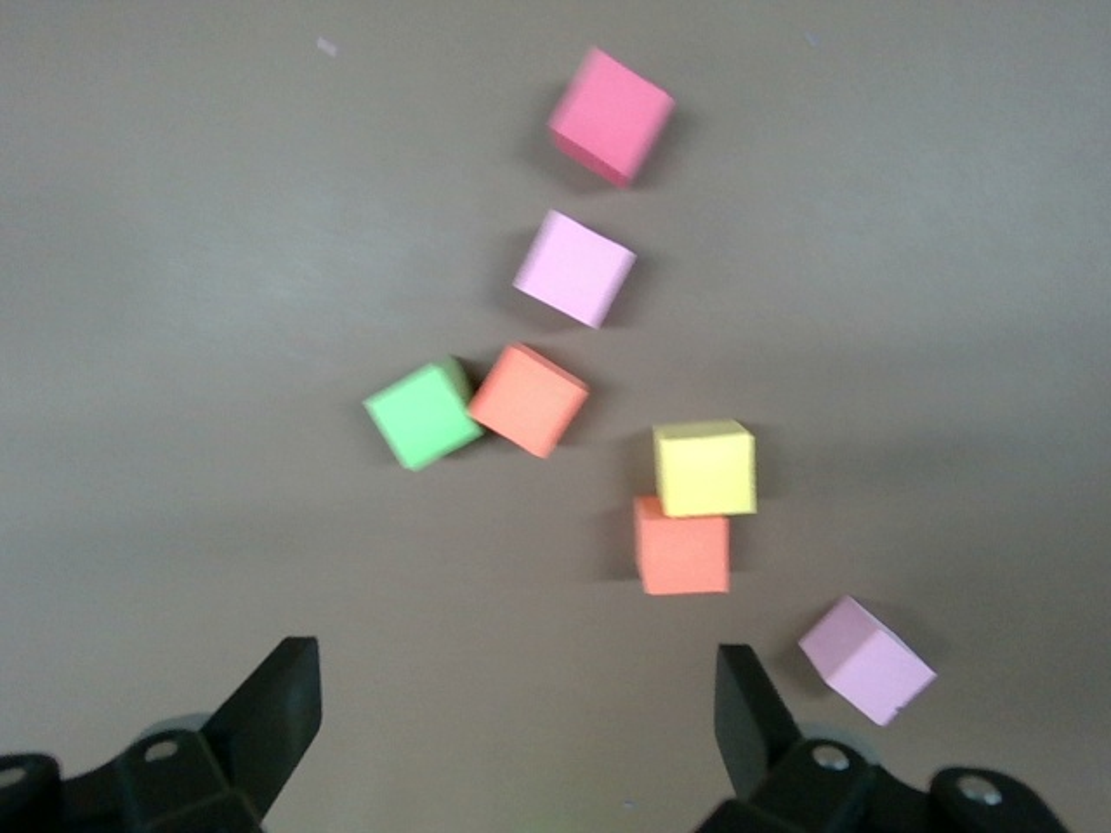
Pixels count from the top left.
**Question:** the orange block located at (530, 398) how wide
[A] 0.066 m [B] 0.221 m [C] 0.121 m [D] 0.402 m
**Answer:** A

**Question:** What's the range from the camera to the yellow cube located at (703, 459)?
[A] 0.488 m [B] 0.977 m
**Answer:** A

**Question:** Quick one: depth of the pink block located at (865, 663)?
[A] 0.108 m [B] 0.181 m [C] 0.304 m [D] 0.508 m
**Answer:** D

